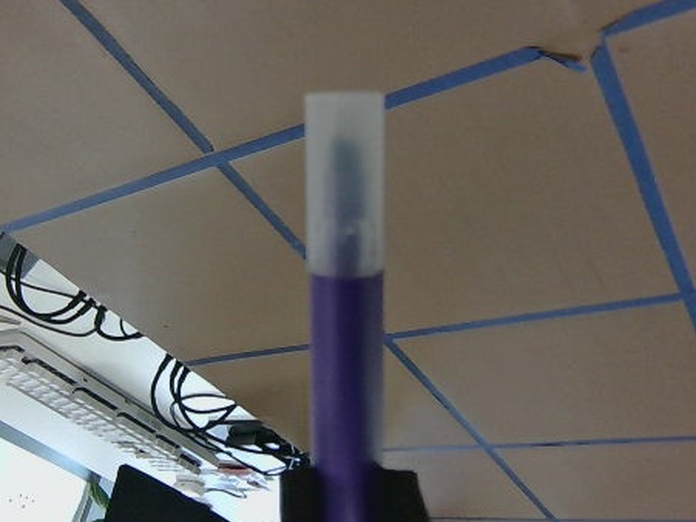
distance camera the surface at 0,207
The surface at 0,207 sits about 55.5 centimeters away.
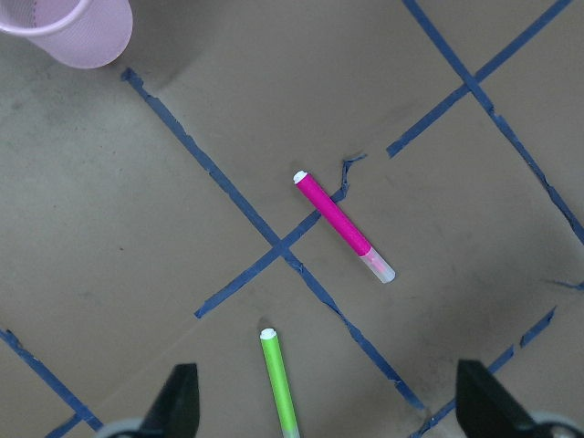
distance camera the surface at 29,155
The surface at 29,155 sits about 36.7 centimeters away.
